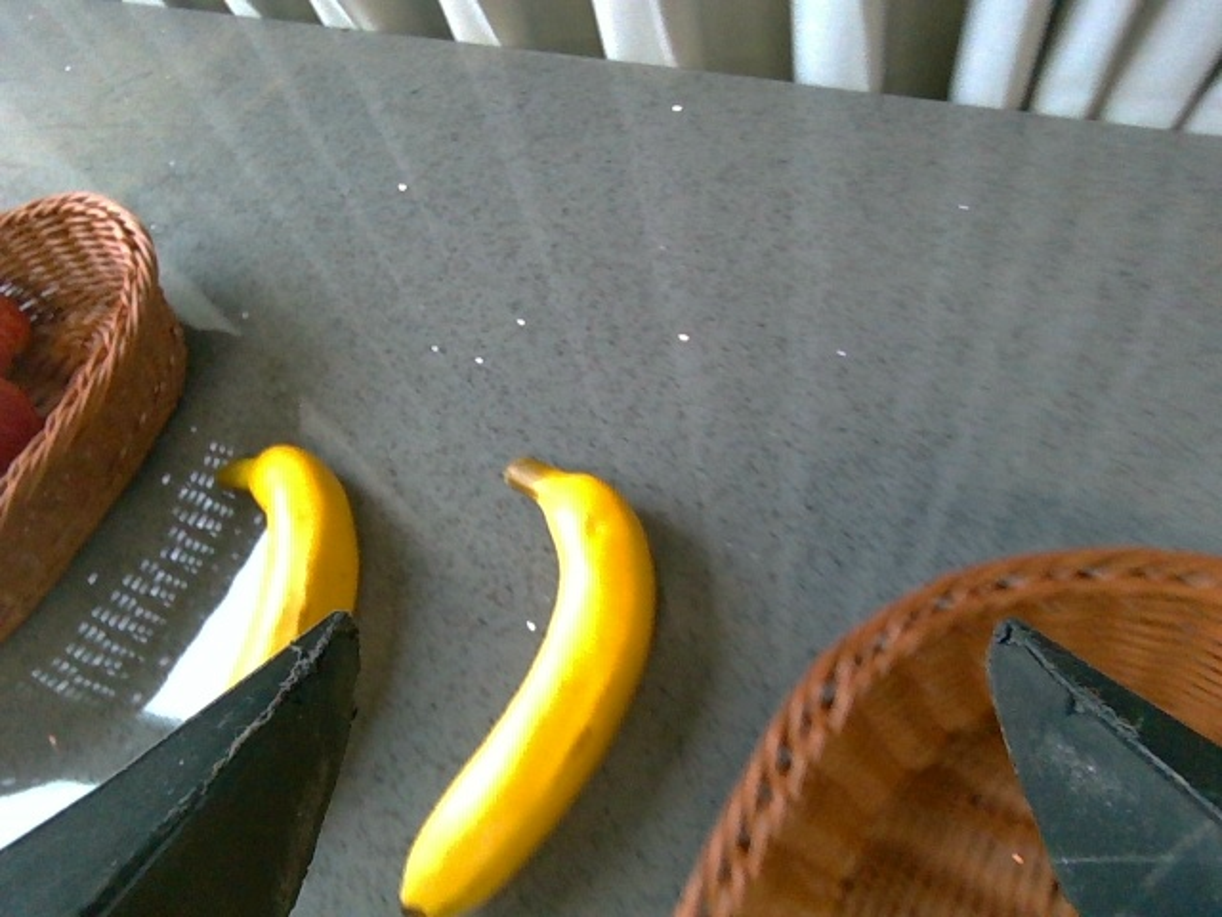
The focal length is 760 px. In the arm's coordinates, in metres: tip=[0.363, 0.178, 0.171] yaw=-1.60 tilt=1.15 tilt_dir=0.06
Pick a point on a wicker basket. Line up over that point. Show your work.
Wicker basket: at (875, 803)
Going straight down, the gripper lands at: (733, 842)
Gap right in the picture: about 0.048 m
Gap up in the picture: about 0.018 m
Picture right, in the arm's axes = (cos(yaw), sin(yaw)) = (cos(-1.60), sin(-1.60)) = (-0.029, -1.000)
Picture up, in the arm's axes = (-sin(yaw), cos(yaw)) = (1.000, -0.029)
Move = gap right * picture right + gap up * picture up = 0.048 * (-0.029, -1.000) + 0.018 * (1.000, -0.029) = (0.017, -0.049) m
Goal = tip + move = (0.363, 0.178) + (0.017, -0.049) = (0.380, 0.129) m
Length of the move = sqrt(0.017^2 + (-0.049)^2) = 0.052 m
Lined up to begin with (within 0.02 m)? 0.052 >= 0.02, so no
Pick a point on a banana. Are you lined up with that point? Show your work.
Banana: at (548, 740)
Going straight down, the gripper lands at: (733, 842)
Gap right in the picture: about -0.065 m
Gap up in the picture: about 0.039 m
Picture right, in the arm's axes = (cos(yaw), sin(yaw)) = (cos(-1.60), sin(-1.60)) = (-0.029, -1.000)
Picture up, in the arm's axes = (-sin(yaw), cos(yaw)) = (1.000, -0.029)
Move = gap right * picture right + gap up * picture up = -0.065 * (-0.029, -1.000) + 0.039 * (1.000, -0.029) = (0.041, 0.064) m
Goal = tip + move = (0.363, 0.178) + (0.041, 0.064) = (0.404, 0.242) m
Length of the move = sqrt(0.041^2 + 0.064^2) = 0.076 m
Lined up (within 0.02 m)? 0.076 >= 0.02, so no
